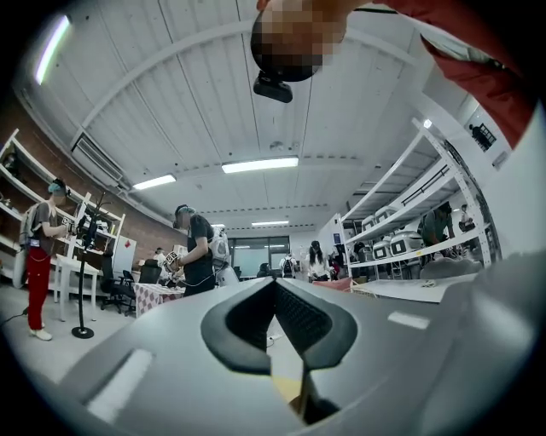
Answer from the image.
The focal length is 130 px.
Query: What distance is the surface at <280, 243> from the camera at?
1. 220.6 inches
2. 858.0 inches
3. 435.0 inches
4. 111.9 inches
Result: 1. 220.6 inches
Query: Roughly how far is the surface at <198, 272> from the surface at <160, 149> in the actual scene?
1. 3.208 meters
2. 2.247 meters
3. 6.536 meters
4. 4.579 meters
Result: 2. 2.247 meters
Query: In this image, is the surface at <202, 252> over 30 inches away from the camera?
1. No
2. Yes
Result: 2. Yes
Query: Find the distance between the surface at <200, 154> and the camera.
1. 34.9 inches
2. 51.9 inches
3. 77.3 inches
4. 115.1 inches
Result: 3. 77.3 inches
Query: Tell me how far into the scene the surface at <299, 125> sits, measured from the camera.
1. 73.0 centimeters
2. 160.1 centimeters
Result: 2. 160.1 centimeters
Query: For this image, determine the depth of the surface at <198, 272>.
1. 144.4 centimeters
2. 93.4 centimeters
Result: 2. 93.4 centimeters
